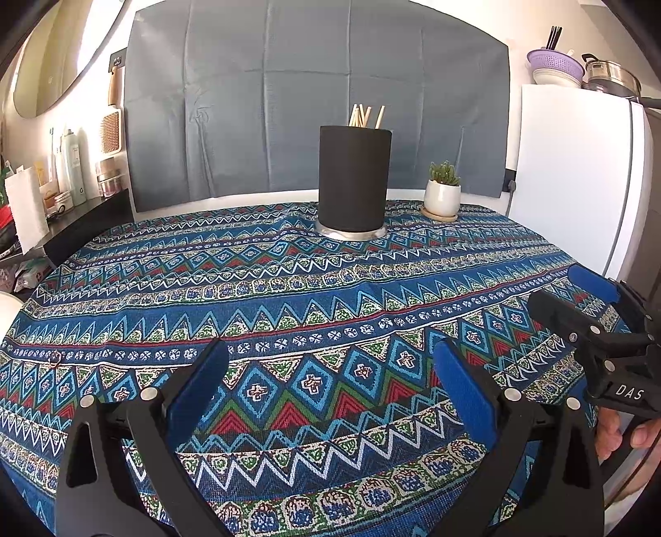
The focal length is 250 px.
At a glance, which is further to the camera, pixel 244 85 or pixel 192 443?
pixel 244 85

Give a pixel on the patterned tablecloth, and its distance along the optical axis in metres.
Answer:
(288,298), 0.243 metres

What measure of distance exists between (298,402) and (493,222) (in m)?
0.584

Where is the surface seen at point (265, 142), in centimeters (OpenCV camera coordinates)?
(-15.2, -30.3, 54.0)

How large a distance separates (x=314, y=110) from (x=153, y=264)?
0.486m

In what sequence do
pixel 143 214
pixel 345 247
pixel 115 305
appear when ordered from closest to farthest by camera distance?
pixel 115 305
pixel 345 247
pixel 143 214

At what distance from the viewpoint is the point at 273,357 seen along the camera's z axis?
0.583 ft

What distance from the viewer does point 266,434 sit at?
123 millimetres

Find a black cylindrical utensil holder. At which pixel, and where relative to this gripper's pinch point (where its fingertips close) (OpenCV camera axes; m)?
(353, 181), offset (0.034, -0.155, 0.205)

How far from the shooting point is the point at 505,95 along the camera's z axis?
1.840 ft

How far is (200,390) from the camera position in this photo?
78mm

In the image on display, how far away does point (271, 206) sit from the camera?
1.637ft

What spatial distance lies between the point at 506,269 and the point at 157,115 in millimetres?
789

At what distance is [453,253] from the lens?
1.095ft

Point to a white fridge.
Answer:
(578, 177)

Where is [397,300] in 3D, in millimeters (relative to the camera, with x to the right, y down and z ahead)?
(67, 31, 245)

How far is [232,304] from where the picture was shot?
0.229 metres

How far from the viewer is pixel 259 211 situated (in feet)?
1.552

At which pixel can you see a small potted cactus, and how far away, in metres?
[443,193], 0.456 metres

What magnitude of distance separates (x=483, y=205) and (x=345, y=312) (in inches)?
31.16

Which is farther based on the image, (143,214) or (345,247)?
(143,214)
